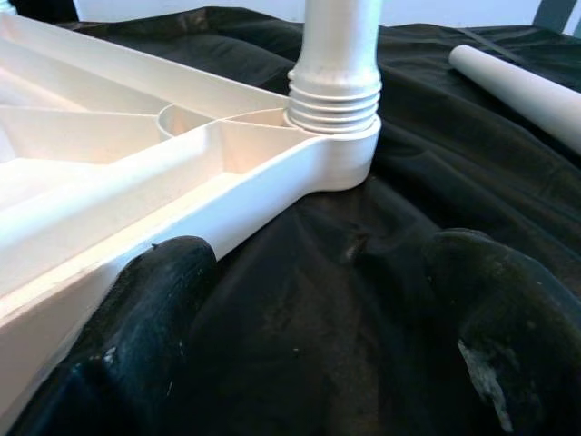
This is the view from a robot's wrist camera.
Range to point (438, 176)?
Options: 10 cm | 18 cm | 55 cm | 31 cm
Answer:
18 cm
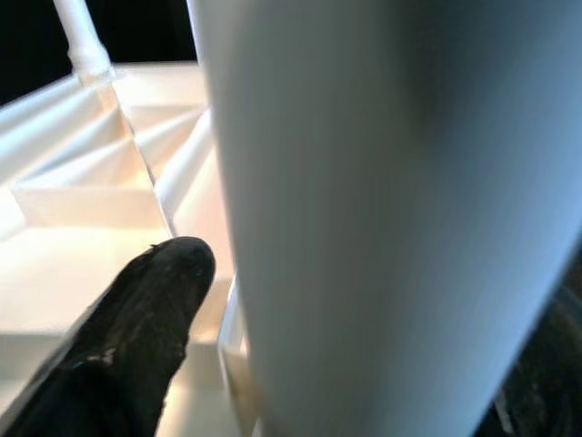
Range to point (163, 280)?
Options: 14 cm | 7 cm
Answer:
7 cm
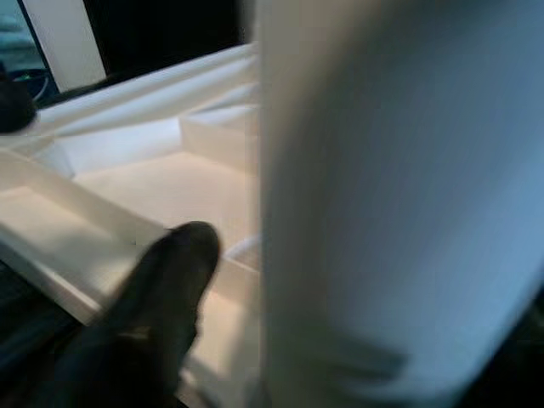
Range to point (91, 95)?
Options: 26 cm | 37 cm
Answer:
37 cm
